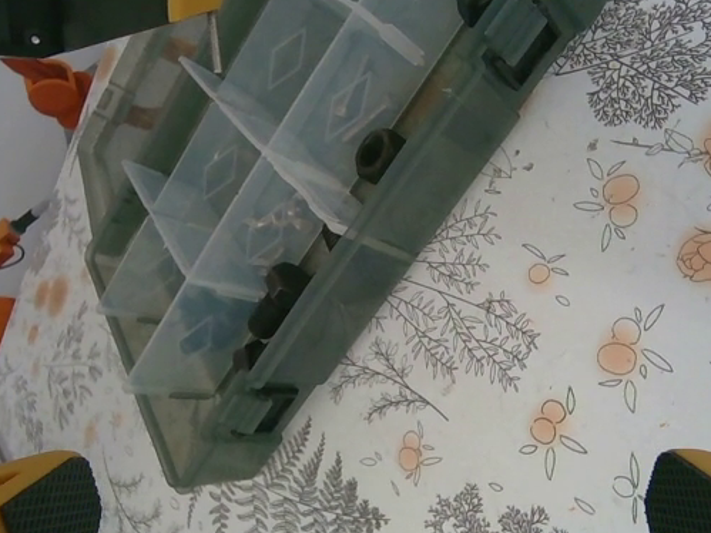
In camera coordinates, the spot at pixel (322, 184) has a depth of 11 inches.
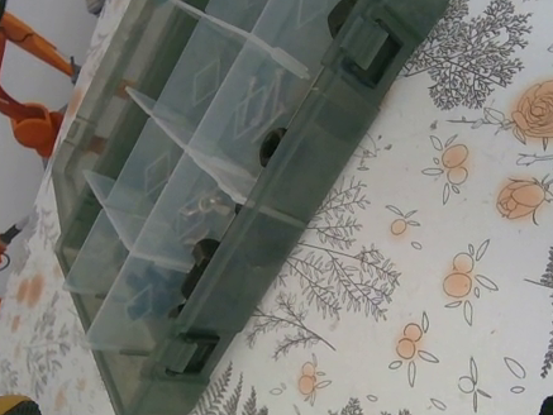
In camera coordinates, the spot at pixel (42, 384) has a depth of 19 inches.
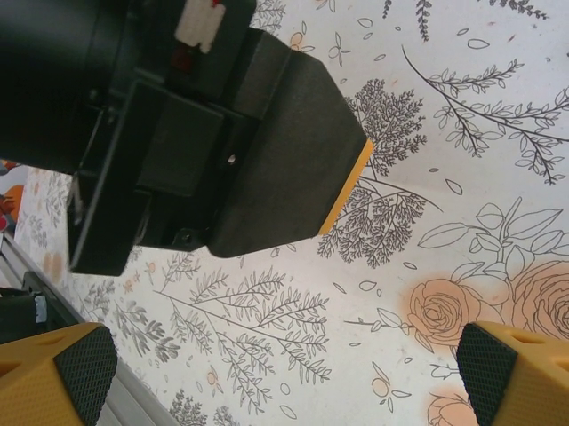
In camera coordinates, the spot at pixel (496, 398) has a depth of 3 inches.
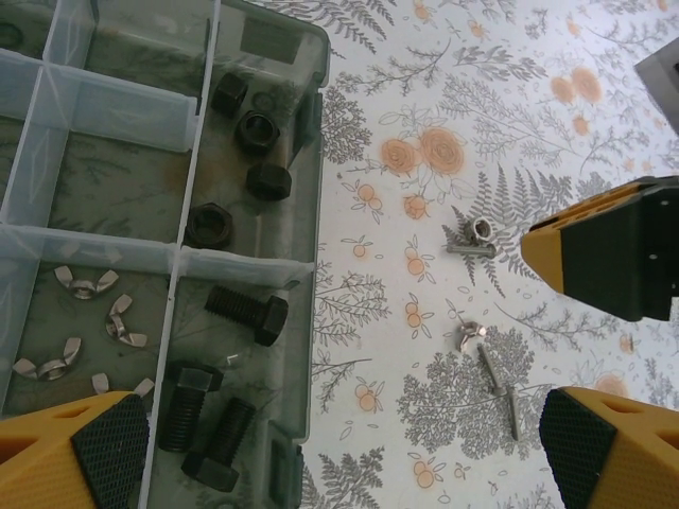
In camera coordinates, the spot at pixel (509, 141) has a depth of 14 inches.
